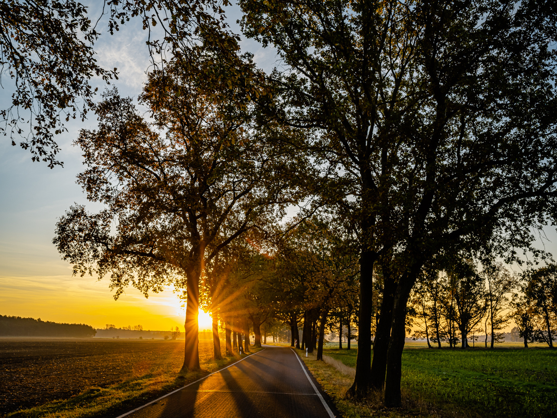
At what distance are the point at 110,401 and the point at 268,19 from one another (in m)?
12.9

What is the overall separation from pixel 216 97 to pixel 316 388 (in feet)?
40.9

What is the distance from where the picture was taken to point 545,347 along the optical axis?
190 ft

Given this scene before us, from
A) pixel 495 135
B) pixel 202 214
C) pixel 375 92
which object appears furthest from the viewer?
pixel 202 214

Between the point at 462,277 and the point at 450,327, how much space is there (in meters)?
65.1

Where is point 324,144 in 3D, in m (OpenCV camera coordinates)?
(1.88, -2.67, 13.42)

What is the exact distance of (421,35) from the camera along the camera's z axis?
11.2 metres

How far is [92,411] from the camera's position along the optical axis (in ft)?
29.3

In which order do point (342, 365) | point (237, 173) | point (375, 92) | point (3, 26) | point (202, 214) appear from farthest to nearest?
point (342, 365) > point (202, 214) > point (237, 173) > point (375, 92) > point (3, 26)

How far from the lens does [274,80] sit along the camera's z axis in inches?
463

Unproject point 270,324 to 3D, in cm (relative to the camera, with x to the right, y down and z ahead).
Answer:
(-170, 2511, 7101)

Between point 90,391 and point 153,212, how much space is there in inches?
307

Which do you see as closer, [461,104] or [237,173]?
[461,104]

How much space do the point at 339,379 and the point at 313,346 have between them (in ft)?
107

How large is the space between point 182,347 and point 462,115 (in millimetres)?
73773

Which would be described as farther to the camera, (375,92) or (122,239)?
(122,239)

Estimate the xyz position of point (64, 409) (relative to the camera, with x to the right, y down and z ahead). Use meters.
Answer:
(-6.37, 5.96, 9.93)

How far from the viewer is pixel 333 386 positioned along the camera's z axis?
14200mm

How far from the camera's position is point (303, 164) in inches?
513

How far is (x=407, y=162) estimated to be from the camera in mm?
11137

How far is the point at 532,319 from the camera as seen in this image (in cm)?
6443

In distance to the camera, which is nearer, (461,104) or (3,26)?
(3,26)

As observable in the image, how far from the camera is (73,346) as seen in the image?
74.2 metres
